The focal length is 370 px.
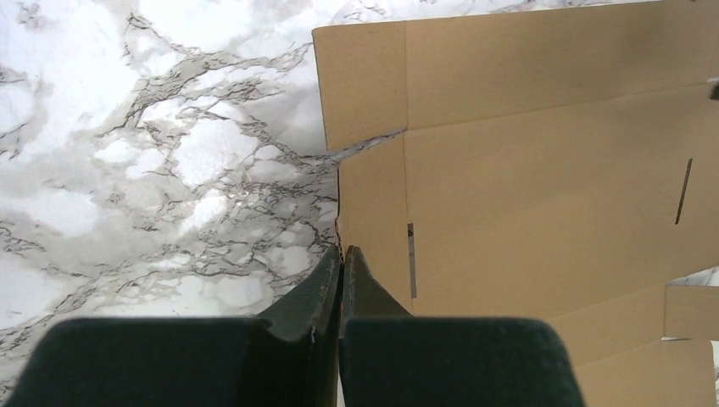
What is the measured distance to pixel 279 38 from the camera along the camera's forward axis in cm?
26.1

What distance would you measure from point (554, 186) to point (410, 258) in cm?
12.1

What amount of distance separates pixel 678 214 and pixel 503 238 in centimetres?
17.7

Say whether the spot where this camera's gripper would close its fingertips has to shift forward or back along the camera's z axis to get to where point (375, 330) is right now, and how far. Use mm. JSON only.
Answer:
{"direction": "back", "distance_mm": 116}

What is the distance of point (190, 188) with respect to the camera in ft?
0.840

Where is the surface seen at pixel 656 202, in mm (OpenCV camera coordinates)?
(246, -5, 304)

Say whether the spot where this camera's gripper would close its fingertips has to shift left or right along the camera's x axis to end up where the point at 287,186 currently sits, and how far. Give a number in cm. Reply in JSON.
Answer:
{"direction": "left", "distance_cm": 4.9}

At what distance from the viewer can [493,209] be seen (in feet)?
0.851

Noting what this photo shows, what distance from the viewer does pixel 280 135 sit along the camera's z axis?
266 millimetres

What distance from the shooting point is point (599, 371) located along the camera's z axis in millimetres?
331

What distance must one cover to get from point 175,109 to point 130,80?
3.3 centimetres

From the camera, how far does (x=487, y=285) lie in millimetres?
277

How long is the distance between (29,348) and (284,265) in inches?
6.85

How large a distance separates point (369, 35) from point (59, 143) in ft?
0.697

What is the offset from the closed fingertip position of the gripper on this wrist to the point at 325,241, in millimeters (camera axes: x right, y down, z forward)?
(-21, 7, 130)

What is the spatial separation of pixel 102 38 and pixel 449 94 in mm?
228

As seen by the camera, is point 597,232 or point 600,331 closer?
point 597,232

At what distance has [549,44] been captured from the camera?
22.4cm

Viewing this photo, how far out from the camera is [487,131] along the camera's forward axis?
0.237 metres

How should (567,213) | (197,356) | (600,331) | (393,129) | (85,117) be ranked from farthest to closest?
(600,331) > (567,213) > (85,117) > (393,129) > (197,356)

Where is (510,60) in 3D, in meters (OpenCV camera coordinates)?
(0.089, -0.089, 0.220)

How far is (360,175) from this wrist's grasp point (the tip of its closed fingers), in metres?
0.074

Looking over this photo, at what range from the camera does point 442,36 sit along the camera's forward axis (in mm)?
201

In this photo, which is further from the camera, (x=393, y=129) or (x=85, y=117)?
(x=85, y=117)

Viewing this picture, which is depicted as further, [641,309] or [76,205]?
[641,309]

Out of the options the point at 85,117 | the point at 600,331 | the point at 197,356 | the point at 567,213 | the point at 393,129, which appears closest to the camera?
the point at 197,356

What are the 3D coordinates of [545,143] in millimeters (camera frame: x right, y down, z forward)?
(127, -45, 255)
